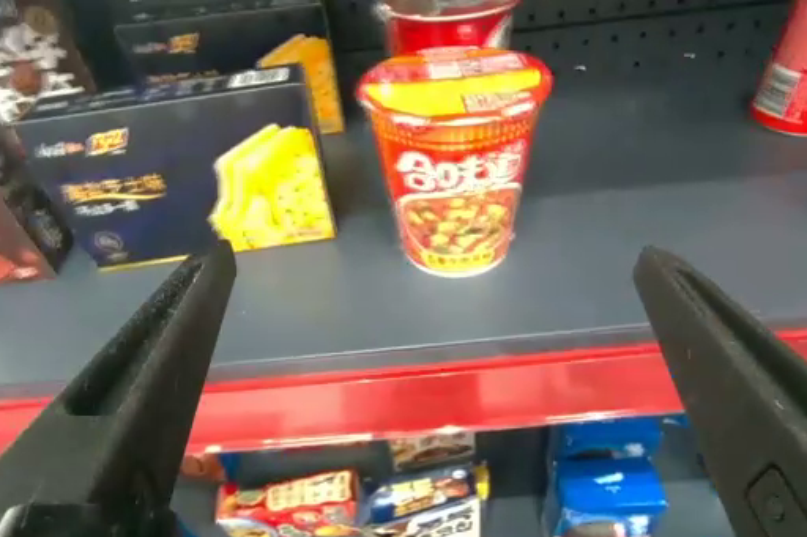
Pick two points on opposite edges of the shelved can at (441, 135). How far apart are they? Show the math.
Physical span ≈ 12.2 cm
Edges: (410, 257), (464, 47)
Apparent span = sqrt((464 - 410)^2 + (257 - 47)^2) = 217 px
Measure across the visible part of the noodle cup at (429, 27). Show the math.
Physical span ≈ 8.6 cm
Edges: (383, 27), (509, 27)
Apparent span = 509 - 383 = 126 px
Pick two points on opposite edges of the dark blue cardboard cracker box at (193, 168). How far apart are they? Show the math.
Physical span ≈ 16.2 cm
Edges: (44, 190), (317, 150)
Apparent span = sqrt((317 - 44)^2 + (190 - 150)^2) = 276 px
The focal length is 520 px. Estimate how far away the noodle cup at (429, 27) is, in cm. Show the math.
Depth = focal length * physical span / apparent span = 520 * 8.6 / 126 = 35.5 cm
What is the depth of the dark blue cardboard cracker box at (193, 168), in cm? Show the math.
Depth = focal length * physical span / apparent span = 520 * 16.2 / 276 = 30.5 cm
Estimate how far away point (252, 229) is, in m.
0.33
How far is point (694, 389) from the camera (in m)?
0.10
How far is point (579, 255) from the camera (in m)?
0.32
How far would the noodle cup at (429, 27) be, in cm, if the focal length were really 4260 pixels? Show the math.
Depth = focal length * physical span / apparent span = 4260 * 8.6 / 126 = 290.8 cm
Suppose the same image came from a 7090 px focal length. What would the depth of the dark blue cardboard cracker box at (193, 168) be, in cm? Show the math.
Depth = focal length * physical span / apparent span = 7090 * 16.2 / 276 = 416.2 cm
